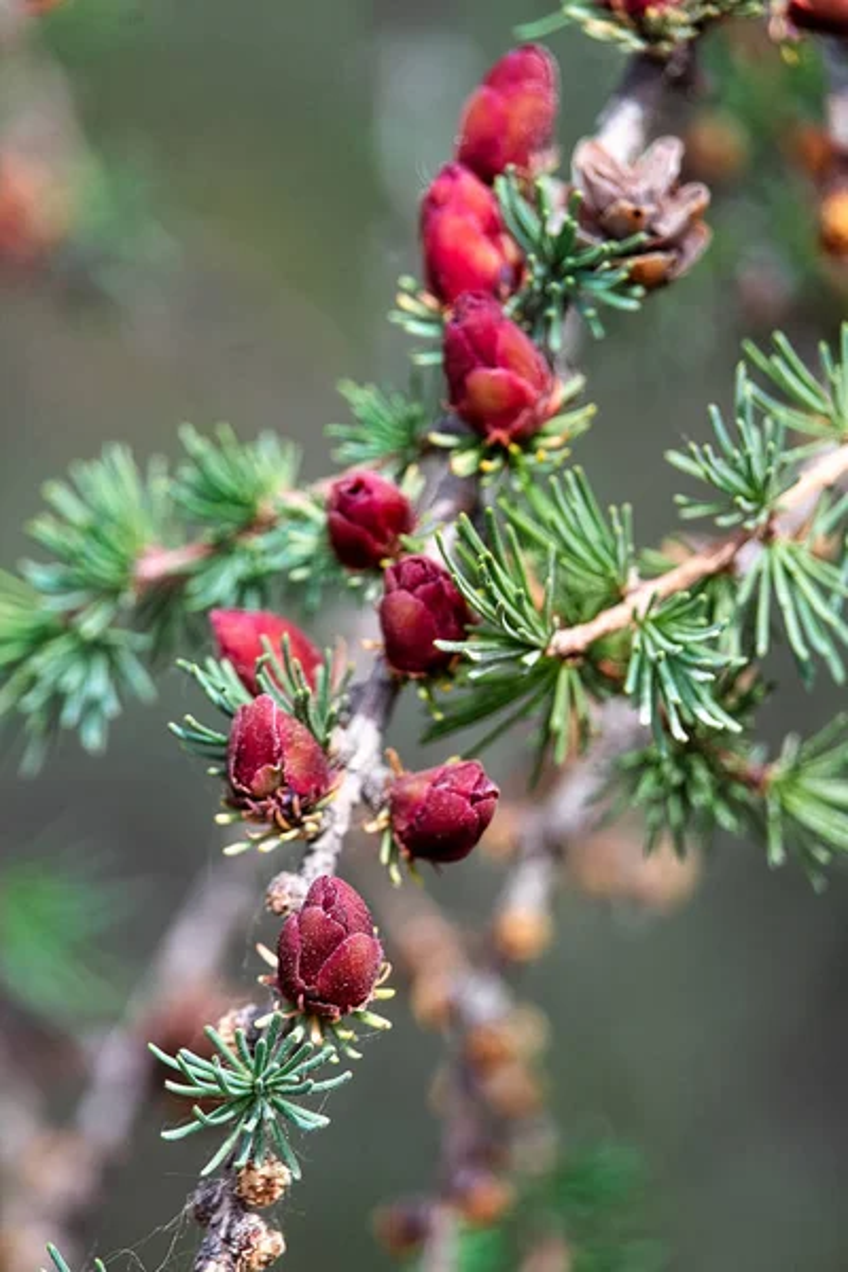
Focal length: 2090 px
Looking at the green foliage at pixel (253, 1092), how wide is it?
1.6 cm, roughly.

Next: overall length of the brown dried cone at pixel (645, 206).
It measures roughly 1.6 cm.

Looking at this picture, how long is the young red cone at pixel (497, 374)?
About 1.4 cm, I think.

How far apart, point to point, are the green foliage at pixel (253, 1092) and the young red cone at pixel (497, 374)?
Around 7.0 cm.

